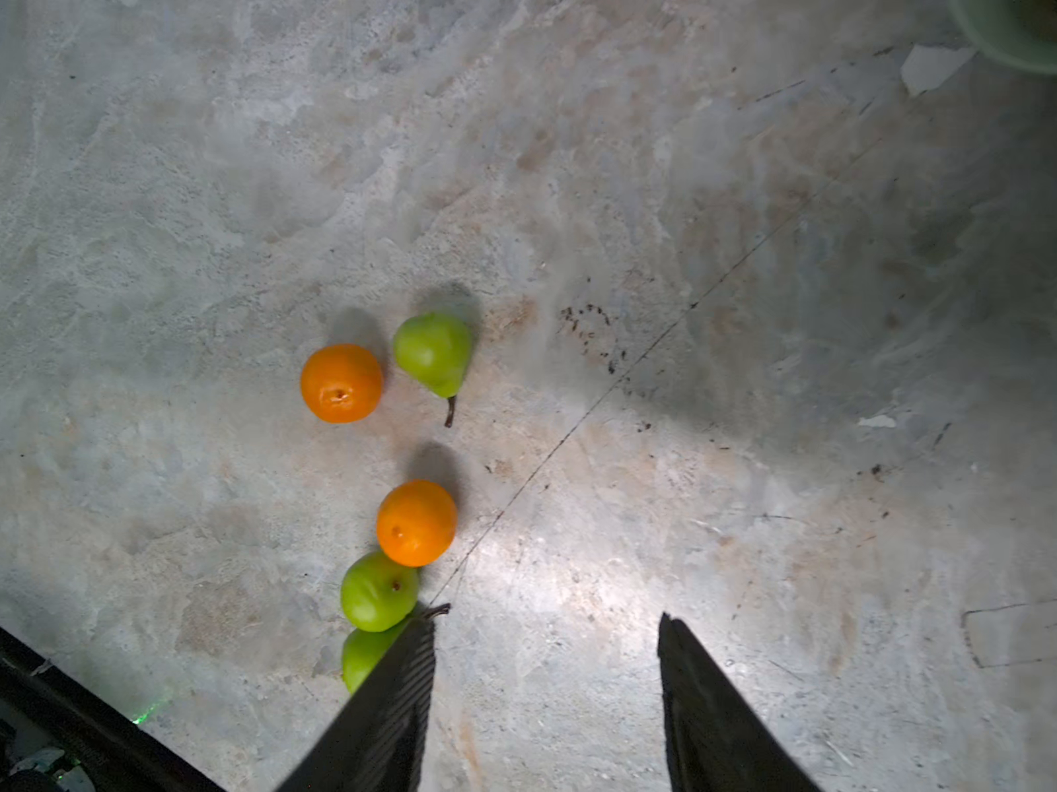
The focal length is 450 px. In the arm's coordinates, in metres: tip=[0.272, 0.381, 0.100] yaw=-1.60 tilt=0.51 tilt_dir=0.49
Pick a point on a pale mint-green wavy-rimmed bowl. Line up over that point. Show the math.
Pale mint-green wavy-rimmed bowl: pixel (1023, 51)
Spot straight below the gripper: (597, 515)
Offset right in the picture ~ 0.101 m
Offset up in the picture ~ 0.120 m
Picture right, in the arm's axes = (cos(yaw), sin(yaw)) = (cos(-1.60), sin(-1.60)) = (-0.029, -1.000)
Picture up, in the arm's axes = (-sin(yaw), cos(yaw)) = (1.000, -0.029)
Move = offset right * picture right + offset up * picture up = 0.101 * (-0.029, -1.000) + 0.120 * (1.000, -0.029) = (0.117, -0.104) m
New position = tip + move = (0.272, 0.381) + (0.117, -0.104) = (0.389, 0.277) m
Length of the move = sqrt(0.117**2 + (-0.104)**2) = 0.157 m
Lined up before moving (within 0.02 m)? 0.157 >= 0.02, so no
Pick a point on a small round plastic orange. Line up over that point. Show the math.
Small round plastic orange: pixel (341, 381)
Spot straight below the gripper: (597, 515)
Offset right in the picture ~ -0.100 m
Offset up in the picture ~ 0.052 m
Picture right, in the arm's axes = (cos(yaw), sin(yaw)) = (cos(-1.60), sin(-1.60)) = (-0.029, -1.000)
Picture up, in the arm's axes = (-sin(yaw), cos(yaw)) = (1.000, -0.029)
Move = offset right * picture right + offset up * picture up = -0.100 * (-0.029, -1.000) + 0.052 * (1.000, -0.029) = (0.055, 0.098) m
New position = tip + move = (0.272, 0.381) + (0.055, 0.098) = (0.327, 0.479) m
Length of the move = sqrt(0.055**2 + 0.098**2) = 0.112 m
Lined up before moving (within 0.02 m)? 0.112 >= 0.02, so no
